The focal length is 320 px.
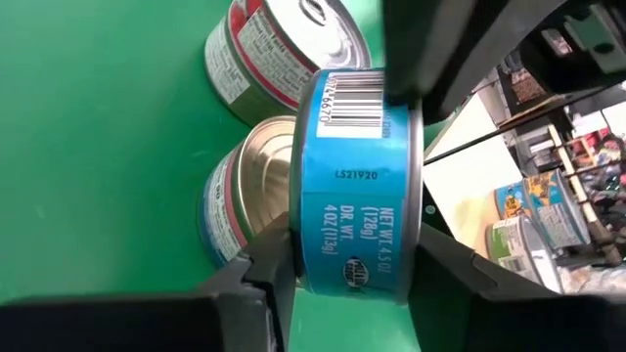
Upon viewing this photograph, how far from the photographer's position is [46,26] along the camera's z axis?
13.8cm

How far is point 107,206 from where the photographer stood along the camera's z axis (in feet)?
0.42

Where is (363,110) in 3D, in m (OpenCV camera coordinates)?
(0.014, -0.017, 0.084)

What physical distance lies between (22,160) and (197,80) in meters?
0.10

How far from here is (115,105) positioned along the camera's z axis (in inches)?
5.75

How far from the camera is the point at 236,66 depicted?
0.17m

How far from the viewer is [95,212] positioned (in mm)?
124

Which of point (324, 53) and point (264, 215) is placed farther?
point (324, 53)

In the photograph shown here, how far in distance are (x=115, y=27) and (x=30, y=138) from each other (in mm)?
76

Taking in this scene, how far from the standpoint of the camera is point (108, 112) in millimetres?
142

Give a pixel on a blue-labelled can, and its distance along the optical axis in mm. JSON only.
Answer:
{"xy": [357, 176], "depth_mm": 80}

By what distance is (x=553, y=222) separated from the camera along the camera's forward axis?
1.087 ft

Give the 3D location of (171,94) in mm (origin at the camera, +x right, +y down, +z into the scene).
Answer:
(-76, -43, 170)

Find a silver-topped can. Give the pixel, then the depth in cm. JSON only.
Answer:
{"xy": [245, 186], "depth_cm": 12.1}

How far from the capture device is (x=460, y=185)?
1.010 ft

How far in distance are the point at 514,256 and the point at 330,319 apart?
18.7 cm

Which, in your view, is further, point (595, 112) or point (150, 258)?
point (595, 112)

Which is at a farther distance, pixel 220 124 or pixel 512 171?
pixel 512 171
